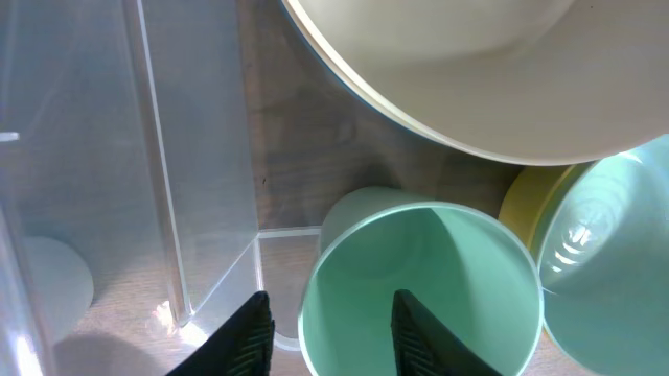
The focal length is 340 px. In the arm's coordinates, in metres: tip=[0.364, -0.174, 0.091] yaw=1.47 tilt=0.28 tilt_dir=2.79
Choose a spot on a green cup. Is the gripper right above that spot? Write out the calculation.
Green cup: pixel (408, 241)
Where the gripper would land: (321, 218)
Offset right in the image ~ 0.049 m
Offset up in the image ~ -0.013 m
Image right, in the arm's axes = (cos(yaw), sin(yaw)) = (cos(1.47), sin(1.47)) = (0.101, 0.995)
Image up, in the arm's axes = (-sin(yaw), cos(yaw)) = (-0.995, 0.101)
Move = offset right * image right + offset up * image up = 0.049 * (0.101, 0.995) + (-0.013) * (-0.995, 0.101) = (0.018, 0.047) m
Target = tip + move = (0.364, -0.174) + (0.018, 0.047) = (0.382, -0.127) m
Length of the move = sqrt(0.018**2 + 0.047**2) = 0.050 m
Lined up (within 0.02 m)? 0.050 >= 0.02, so no
